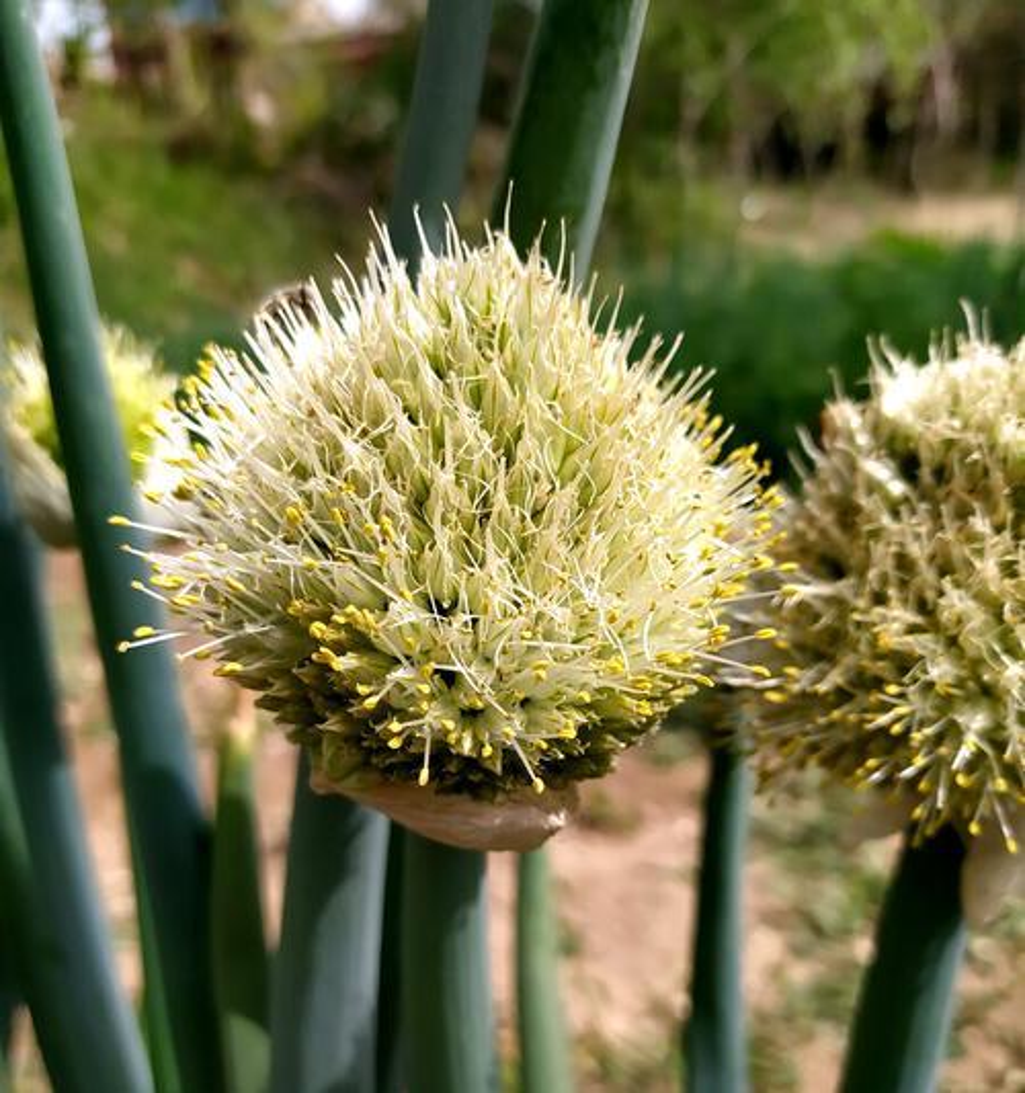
Give the depth of the hollow green stalk near (720, 938) relative to the camera. [millimetres]
224 millimetres

Camera-to-surface at (919, 751) range? [millimetres]
175 millimetres

How far does the camera sit from the surface at (716, 538)? [millimetres]
164 millimetres

Is the surface at (386, 530) in excess of 70 millimetres from the lens?
Yes

depth of the surface at (876, 583)
[millimetres]
176 millimetres

Tell me the distance between the surface at (386, 530) and the hollow green stalk near (720, 938). [millimetres]
93 millimetres

